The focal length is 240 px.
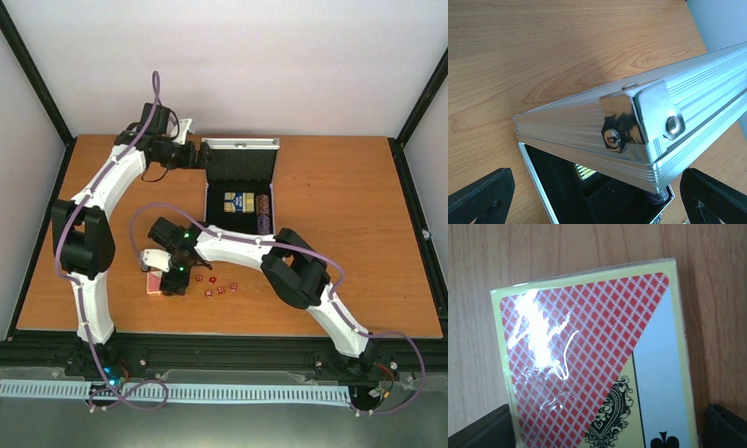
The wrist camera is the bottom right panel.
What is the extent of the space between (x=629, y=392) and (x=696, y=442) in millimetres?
27

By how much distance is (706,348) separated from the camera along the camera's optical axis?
0.308 feet

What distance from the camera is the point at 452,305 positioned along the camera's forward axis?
0.108 meters

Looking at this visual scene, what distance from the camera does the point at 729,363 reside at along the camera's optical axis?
0.093 metres

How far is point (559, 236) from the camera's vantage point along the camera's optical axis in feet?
0.326

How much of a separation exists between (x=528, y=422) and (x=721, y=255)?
3.76 inches

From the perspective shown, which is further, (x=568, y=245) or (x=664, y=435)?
(x=568, y=245)

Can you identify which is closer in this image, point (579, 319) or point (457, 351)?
point (579, 319)

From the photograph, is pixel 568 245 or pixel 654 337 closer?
pixel 654 337

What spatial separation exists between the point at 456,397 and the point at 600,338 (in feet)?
0.255

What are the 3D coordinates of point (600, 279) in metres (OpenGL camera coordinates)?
(0.001, 0.018, -0.075)

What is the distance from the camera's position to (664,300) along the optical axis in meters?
0.073

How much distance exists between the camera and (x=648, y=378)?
0.075 m

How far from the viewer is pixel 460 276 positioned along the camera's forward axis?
0.350 ft

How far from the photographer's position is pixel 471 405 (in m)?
0.110

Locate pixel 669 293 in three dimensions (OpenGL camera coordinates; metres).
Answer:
(0.022, 0.013, -0.072)

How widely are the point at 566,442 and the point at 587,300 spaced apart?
1.88 inches

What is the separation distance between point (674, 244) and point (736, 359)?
53 millimetres

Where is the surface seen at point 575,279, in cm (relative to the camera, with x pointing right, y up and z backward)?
(-0.7, 1.8, -7.7)

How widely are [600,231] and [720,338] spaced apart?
0.214ft

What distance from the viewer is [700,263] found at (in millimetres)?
92
